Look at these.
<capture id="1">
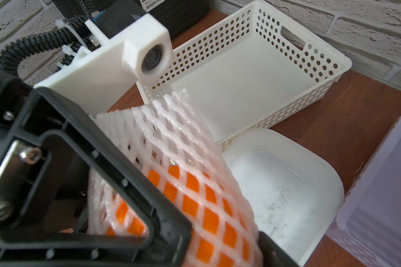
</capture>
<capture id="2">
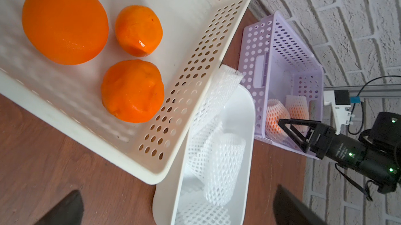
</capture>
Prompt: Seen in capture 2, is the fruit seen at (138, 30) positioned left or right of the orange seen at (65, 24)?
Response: right

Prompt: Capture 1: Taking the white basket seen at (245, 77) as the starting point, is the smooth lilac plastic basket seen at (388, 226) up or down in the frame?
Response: down

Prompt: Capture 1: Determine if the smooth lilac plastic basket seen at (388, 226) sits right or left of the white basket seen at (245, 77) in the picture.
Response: right

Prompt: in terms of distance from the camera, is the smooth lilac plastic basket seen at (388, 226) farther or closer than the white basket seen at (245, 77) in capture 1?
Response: closer

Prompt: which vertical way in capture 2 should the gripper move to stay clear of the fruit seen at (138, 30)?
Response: down

